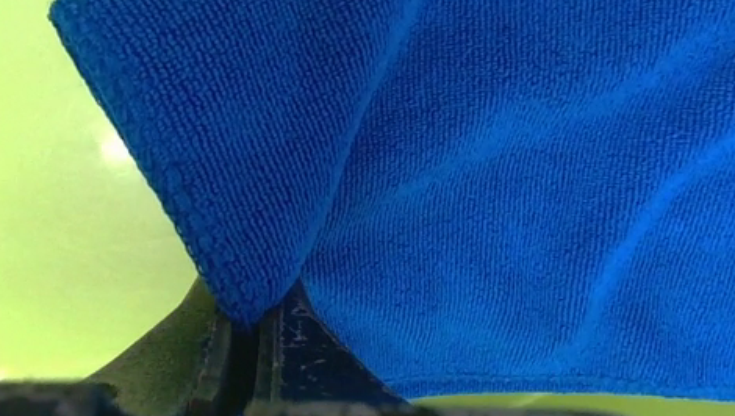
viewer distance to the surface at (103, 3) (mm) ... 99
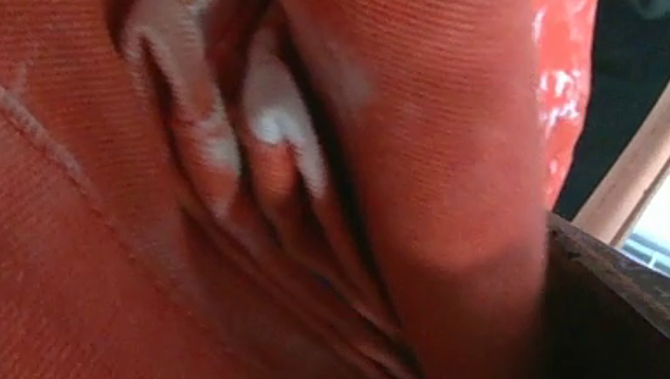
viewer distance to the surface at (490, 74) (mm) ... 87
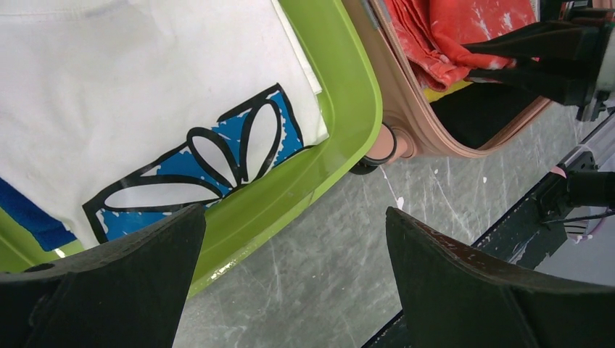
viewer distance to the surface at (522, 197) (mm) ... 539
